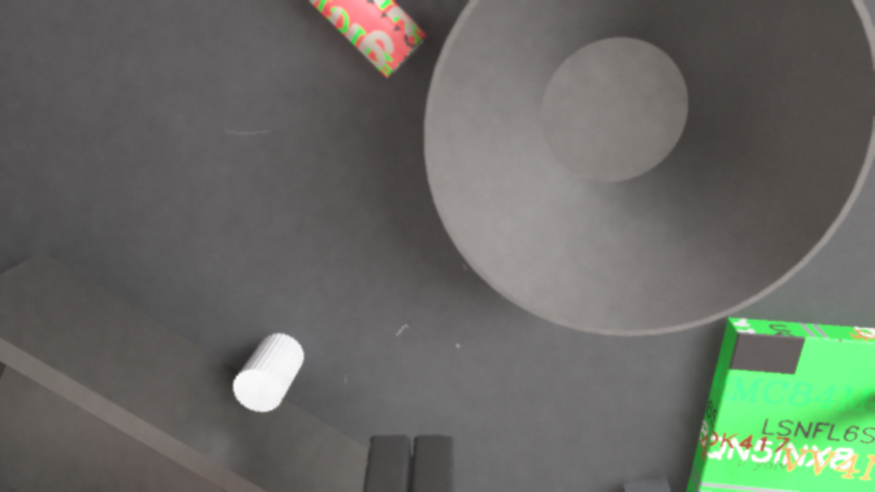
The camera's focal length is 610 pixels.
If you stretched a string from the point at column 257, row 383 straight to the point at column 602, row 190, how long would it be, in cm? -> 11.3
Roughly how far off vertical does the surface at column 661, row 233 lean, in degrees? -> 36
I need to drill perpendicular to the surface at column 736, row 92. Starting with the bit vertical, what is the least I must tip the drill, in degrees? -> 54
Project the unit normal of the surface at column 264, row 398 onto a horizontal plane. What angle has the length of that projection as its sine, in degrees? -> 0
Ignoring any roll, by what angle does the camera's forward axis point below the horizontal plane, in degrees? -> 67
